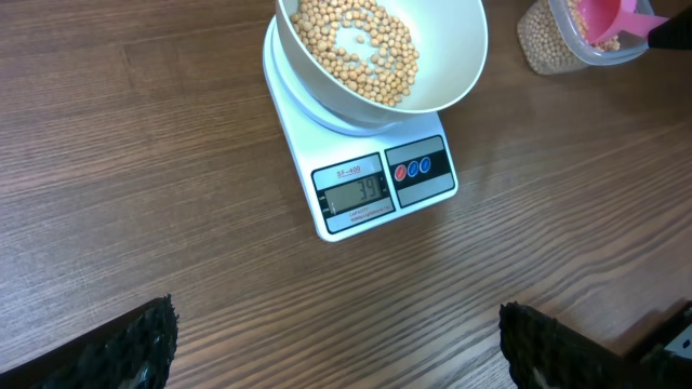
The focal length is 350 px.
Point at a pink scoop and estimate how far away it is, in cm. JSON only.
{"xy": [611, 17], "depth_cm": 37.9}
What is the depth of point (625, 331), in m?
0.416
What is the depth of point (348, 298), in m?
0.300
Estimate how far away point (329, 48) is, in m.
0.274
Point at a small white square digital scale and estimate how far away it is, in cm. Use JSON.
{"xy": [378, 176], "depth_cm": 31.0}
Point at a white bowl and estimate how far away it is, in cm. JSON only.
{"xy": [446, 22], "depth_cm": 30.2}
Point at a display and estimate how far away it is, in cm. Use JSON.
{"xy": [361, 190], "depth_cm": 30.3}
